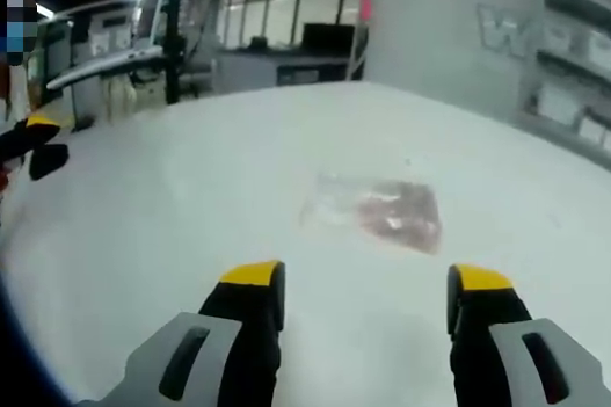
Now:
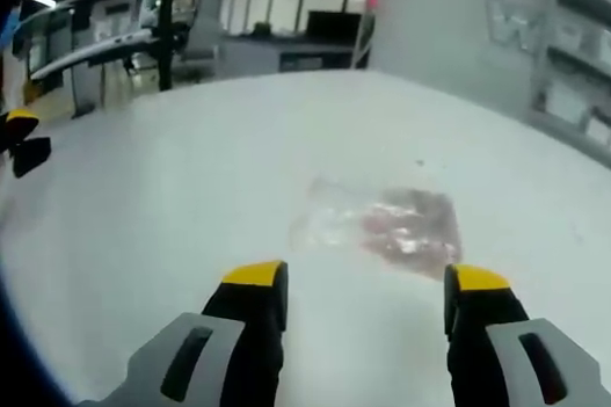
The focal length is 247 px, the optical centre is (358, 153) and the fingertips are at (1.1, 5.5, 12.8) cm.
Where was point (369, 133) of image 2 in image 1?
[365, 139]
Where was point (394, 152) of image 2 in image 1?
[387, 153]
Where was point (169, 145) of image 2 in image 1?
[177, 154]
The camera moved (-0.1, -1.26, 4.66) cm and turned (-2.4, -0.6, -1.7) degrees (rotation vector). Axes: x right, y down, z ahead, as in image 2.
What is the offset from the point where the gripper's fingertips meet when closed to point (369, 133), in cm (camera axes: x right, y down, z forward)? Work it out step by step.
Same point in image 1: (365, 139)
Lens distortion: small
With the camera's turn undone = (365, 139) rotated by (2.4, 0.6, 1.7) degrees = (368, 129)
Shift in y = 129 - 133 = -4 px, too small to triangulate
Estimated depth ~ 36.5 cm
Right of the camera = (x - centre x) * depth / focal length = (369 - 358) * 36.5 / 247 = 1.6 cm
Down from the camera = (y - centre y) * depth / focal length = (133 - 153) * 36.5 / 247 = -3.0 cm
From the fingertips = (right, down, depth) - fingertips = (1.6, -3.0, 36.5) - (1.1, 5.5, 12.8) = (0.5, -8.5, 23.7) cm
If I closed now, would that point be between the fingertips? no
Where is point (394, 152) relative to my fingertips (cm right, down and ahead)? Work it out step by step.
Same point in image 1: (387, 153)
Lens distortion: small
With the camera's turn undone = (387, 153) rotated by (2.4, 0.6, 1.7) degrees = (390, 144)
Shift in y = 144 - 152 = -8 px, too small to triangulate
Estimated depth ~ 32.4 cm
Right of the camera = (x - centre x) * depth / focal length = (394 - 358) * 32.4 / 247 = 4.7 cm
Down from the camera = (y - centre y) * depth / focal length = (152 - 153) * 32.4 / 247 = -0.1 cm
From the fingertips = (right, down, depth) - fingertips = (4.7, -0.1, 32.4) - (1.1, 5.5, 12.8) = (3.6, -5.6, 19.6) cm
If I closed now, would that point be between the fingertips? no
